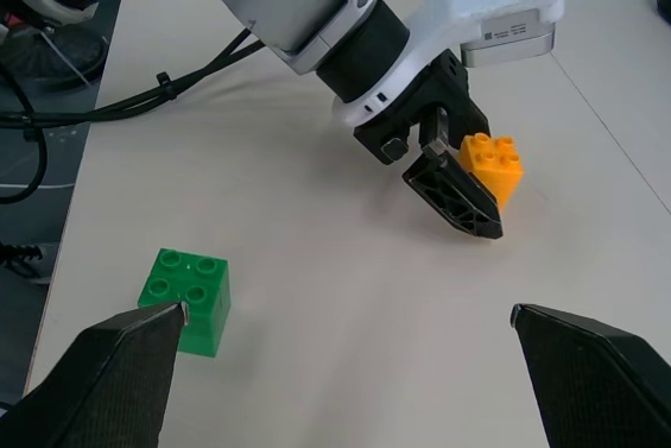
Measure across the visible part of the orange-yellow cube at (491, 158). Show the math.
True span ~ 3.7 cm
Edge pixels: (473, 137), (516, 186)
Apparent span = sqrt((516 - 473)**2 + (186 - 137)**2) = 65 px
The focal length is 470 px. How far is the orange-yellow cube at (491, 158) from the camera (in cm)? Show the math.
Distance = focal length * true span / apparent span = 470 * 3.7 / 65 = 26.8 cm
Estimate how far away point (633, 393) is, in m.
0.064
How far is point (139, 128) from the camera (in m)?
0.311
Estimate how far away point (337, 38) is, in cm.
21.9
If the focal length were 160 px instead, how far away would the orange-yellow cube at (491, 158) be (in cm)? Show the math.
Distance = focal length * true span / apparent span = 160 * 3.7 / 65 = 9.1 cm
